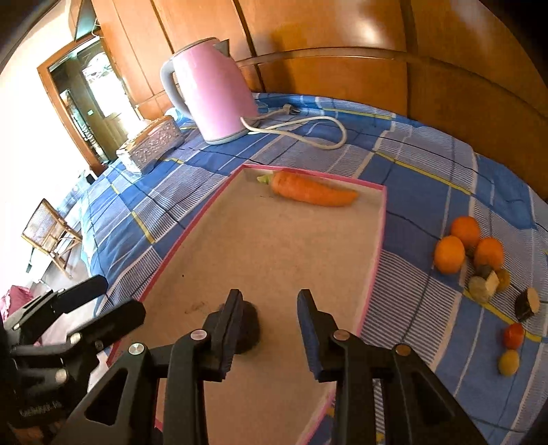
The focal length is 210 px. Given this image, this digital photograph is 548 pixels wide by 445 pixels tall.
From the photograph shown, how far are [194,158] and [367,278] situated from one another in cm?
40.8

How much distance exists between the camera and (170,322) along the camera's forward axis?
0.187 metres

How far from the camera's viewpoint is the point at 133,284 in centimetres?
23.6

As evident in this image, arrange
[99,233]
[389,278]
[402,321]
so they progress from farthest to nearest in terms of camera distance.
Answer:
[99,233], [389,278], [402,321]

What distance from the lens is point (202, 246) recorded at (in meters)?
0.237

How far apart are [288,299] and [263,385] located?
79 mm

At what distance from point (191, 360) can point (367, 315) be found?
5.81 inches

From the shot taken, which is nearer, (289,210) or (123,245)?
(289,210)

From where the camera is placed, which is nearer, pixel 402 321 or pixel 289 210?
pixel 402 321

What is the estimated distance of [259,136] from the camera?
398 millimetres

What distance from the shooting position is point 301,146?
334 mm

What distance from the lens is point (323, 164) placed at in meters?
0.290

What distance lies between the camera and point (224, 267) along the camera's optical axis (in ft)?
0.706

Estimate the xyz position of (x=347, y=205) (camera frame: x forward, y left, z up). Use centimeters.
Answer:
(23.0, -9.0, 3.9)

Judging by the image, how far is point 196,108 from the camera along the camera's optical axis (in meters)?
0.367

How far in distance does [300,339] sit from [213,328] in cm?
9.7

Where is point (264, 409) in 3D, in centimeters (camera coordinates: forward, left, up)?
(12.5, 0.4, -13.4)

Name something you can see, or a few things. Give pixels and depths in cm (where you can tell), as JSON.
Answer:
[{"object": "small red fruit", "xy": [514, 335]}, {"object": "dark chunk", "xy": [527, 304]}, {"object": "dark round fruit", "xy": [249, 328], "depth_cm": 15.2}, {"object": "carrot", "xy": [311, 191], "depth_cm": 23.0}, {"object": "shallow pink-rimmed tray", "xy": [376, 239]}]
